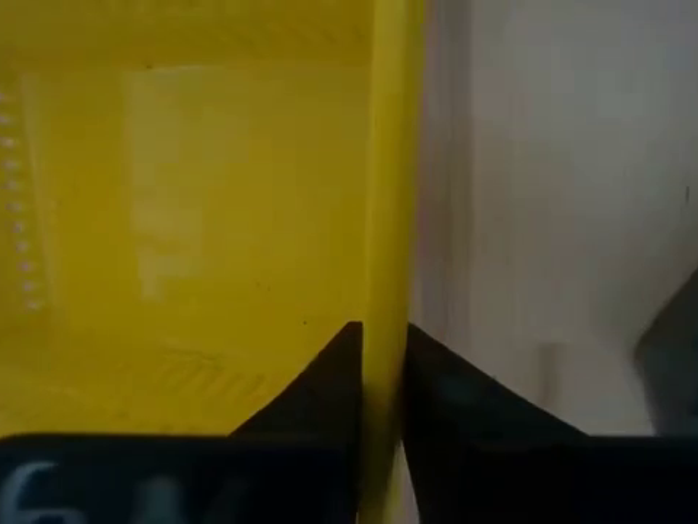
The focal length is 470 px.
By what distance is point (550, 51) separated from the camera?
0.706 feet

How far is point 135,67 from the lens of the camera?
0.628 feet

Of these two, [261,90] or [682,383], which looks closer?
[261,90]

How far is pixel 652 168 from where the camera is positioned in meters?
0.21

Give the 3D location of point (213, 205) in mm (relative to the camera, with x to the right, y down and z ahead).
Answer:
(-55, -23, 190)

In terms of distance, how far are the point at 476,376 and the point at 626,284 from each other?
18.0 cm

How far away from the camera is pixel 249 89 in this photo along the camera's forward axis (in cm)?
17.6

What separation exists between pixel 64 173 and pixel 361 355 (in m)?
0.19

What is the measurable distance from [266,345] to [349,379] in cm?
11.9

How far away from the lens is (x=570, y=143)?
0.717 feet

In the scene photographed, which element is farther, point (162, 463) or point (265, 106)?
point (265, 106)

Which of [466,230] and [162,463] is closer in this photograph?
[162,463]

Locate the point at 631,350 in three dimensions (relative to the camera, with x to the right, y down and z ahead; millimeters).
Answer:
(135, 42, 224)

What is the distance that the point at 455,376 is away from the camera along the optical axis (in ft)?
0.25

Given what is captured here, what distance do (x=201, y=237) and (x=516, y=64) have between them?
0.16 meters

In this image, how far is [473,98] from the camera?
0.753 feet

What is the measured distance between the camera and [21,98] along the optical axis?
0.21 m

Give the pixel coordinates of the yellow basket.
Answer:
(384,277)
